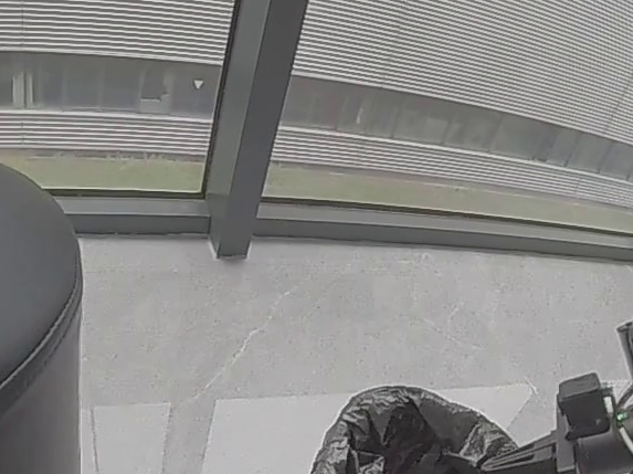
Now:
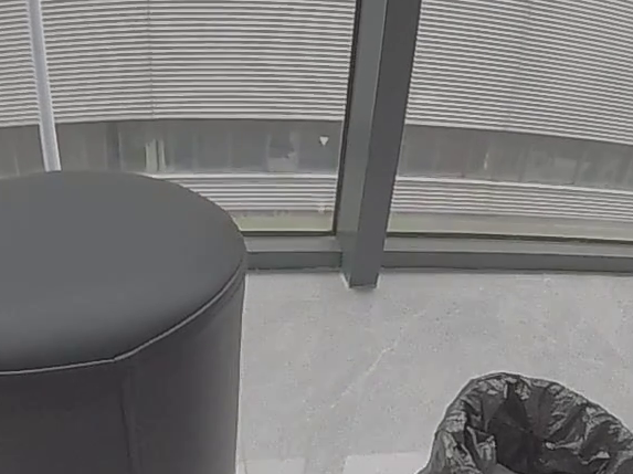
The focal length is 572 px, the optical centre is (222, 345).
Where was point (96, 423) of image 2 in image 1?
out of view
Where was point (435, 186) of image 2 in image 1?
[306, 137]
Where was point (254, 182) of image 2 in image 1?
[124, 123]
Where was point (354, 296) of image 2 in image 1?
[222, 268]
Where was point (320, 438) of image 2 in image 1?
[182, 437]
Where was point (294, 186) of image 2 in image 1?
[165, 130]
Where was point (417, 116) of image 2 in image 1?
[298, 73]
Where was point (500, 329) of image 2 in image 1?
[376, 310]
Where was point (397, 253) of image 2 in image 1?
[271, 221]
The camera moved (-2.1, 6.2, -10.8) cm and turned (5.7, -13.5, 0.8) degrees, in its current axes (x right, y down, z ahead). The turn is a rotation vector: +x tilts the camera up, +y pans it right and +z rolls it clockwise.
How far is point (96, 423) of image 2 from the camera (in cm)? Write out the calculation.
In image 1: out of view, so can't triangulate
Depth ≈ 34.5 cm
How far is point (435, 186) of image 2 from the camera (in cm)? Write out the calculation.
In image 1: (306, 137)
Lens distortion: too large to triangulate
Depth ≈ 123.7 cm
